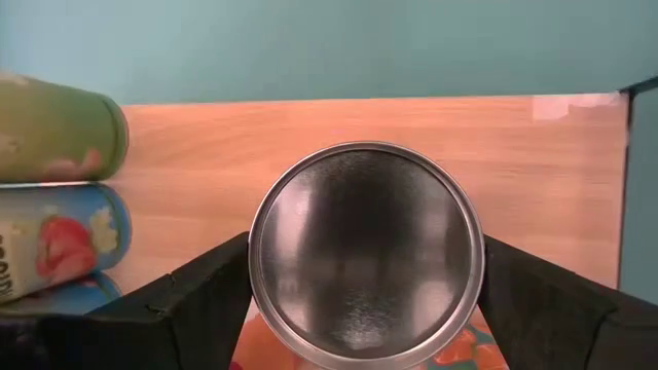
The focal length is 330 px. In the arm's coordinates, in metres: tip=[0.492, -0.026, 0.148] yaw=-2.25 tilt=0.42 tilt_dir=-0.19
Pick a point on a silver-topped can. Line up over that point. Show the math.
Silver-topped can: pixel (367, 250)
Where the gripper would land: (362, 246)
Offset right in the image ≈ 0.003 m
Offset up in the image ≈ 0.001 m
Image right, in the arm's axes = (cos(yaw), sin(yaw)) = (cos(-2.25), sin(-2.25)) = (-0.628, -0.778)
Image up, in the arm's axes = (-sin(yaw), cos(yaw)) = (0.778, -0.628)
Move = offset right × image right + offset up × image up = 0.003 × (-0.628, -0.778) + 0.001 × (0.778, -0.628) = (-0.001, -0.003) m
Target = tip + move = (0.492, -0.026) + (-0.001, -0.003) = (0.491, -0.029) m
Length of the move = √((-0.001)² + (-0.003)²) = 0.003 m
Lined up before the move (within 0.02 m)? 0.003 < 0.02, so yes
